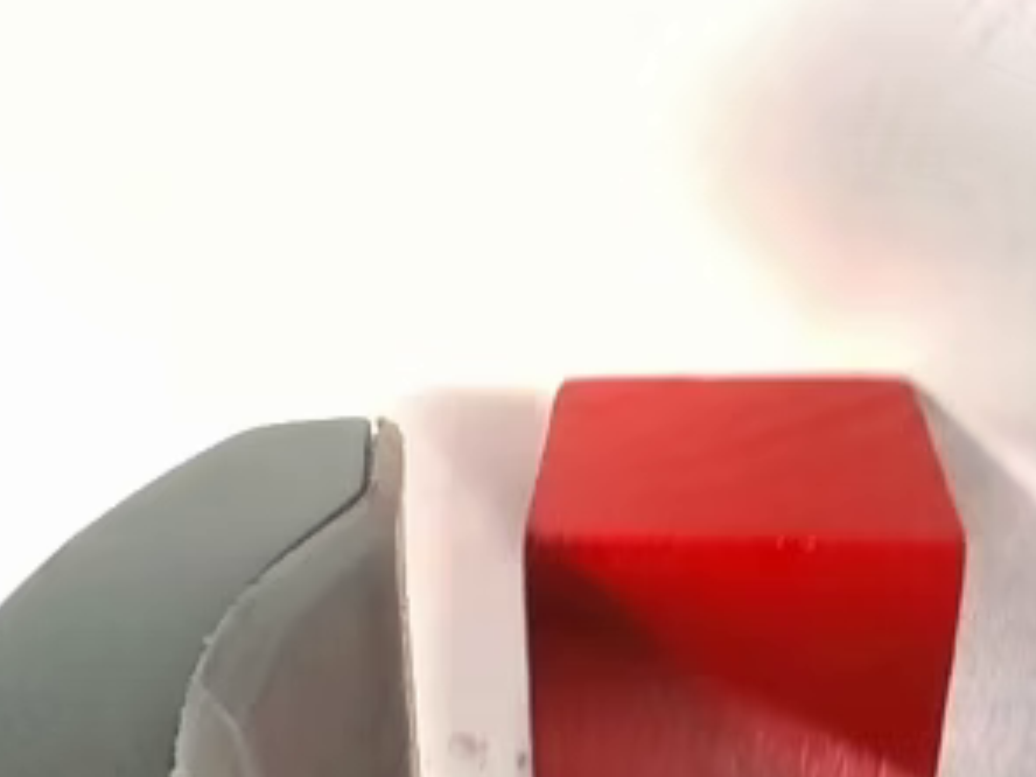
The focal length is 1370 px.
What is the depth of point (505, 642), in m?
0.184
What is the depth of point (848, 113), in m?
0.143
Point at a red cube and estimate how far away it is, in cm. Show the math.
Pixel: (743, 617)
Endpoints: (526, 628), (957, 628)
Span in pixels = 957 − 526 = 431 px
True span ≈ 3.6 cm
Distance = focal length × true span / span in pixels = 1370 × 3.6 / 431 = 11.4 cm
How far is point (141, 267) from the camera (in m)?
0.167
